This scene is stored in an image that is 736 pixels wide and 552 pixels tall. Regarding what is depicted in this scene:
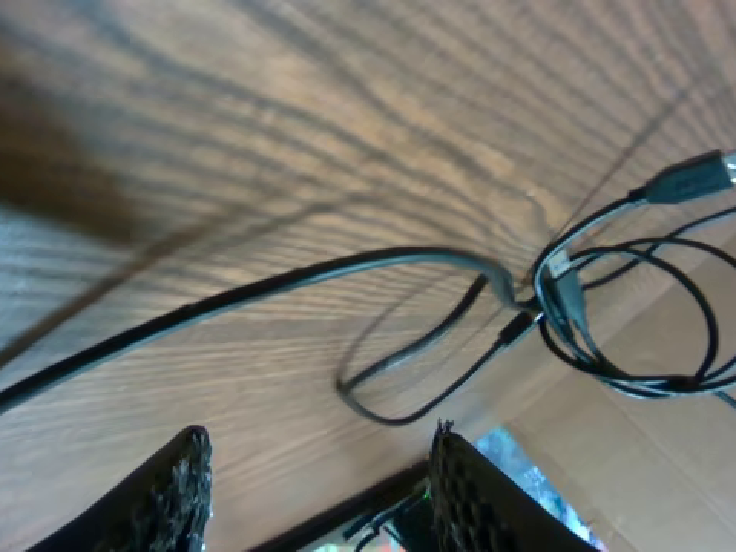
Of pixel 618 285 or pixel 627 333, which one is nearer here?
pixel 618 285

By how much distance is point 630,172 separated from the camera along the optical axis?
25.3 cm

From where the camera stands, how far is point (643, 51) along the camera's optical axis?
163 millimetres

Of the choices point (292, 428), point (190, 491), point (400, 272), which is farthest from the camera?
point (292, 428)

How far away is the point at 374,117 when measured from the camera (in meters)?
0.11

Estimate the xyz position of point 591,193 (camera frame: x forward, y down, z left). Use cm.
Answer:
(23.9, -3.8, -10.3)

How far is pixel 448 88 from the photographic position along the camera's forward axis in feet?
0.38

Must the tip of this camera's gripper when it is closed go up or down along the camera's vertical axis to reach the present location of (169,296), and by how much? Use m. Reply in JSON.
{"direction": "up", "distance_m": 0.029}

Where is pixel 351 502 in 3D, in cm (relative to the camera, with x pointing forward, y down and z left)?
(53.8, 24.5, 1.8)

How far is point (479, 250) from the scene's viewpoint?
20.6cm

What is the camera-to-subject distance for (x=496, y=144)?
14.9 centimetres

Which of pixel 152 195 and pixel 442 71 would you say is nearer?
pixel 152 195

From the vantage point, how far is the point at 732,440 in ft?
3.06

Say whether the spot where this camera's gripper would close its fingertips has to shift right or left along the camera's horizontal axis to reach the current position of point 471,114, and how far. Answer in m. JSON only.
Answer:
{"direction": "right", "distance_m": 0.035}

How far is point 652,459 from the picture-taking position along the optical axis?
985 mm

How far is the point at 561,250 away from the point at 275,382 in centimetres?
17.2

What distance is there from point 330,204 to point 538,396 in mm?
1054

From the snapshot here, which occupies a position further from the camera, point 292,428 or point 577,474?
point 577,474

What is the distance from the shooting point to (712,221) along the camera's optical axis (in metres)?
0.59

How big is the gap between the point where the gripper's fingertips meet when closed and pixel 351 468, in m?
0.33

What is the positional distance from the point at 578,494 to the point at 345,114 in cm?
114.8

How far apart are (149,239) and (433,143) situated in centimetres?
7.3

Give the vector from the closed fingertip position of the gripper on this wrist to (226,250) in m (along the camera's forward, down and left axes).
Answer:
(0.014, -0.040, 0.023)

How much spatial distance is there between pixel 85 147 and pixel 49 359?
0.171ft

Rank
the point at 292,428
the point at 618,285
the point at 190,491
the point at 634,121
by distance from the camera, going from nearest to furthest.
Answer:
1. the point at 190,491
2. the point at 634,121
3. the point at 292,428
4. the point at 618,285

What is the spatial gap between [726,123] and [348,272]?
0.869ft

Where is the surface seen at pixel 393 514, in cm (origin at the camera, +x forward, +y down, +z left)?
(59.0, 28.2, -2.9)
